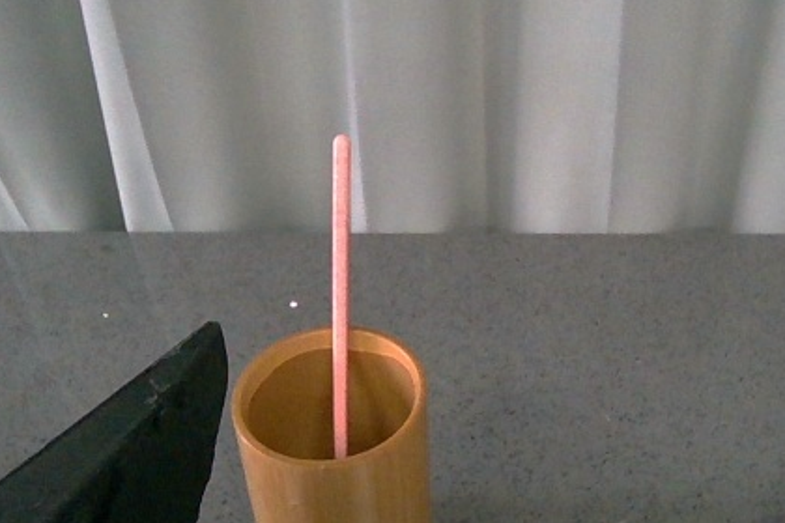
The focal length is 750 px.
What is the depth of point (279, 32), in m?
0.595
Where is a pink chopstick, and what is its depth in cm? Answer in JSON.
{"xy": [337, 281], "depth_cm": 33.4}
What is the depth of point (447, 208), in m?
0.644
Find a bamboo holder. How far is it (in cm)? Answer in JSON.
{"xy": [331, 479], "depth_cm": 28.0}
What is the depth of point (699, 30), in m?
0.558
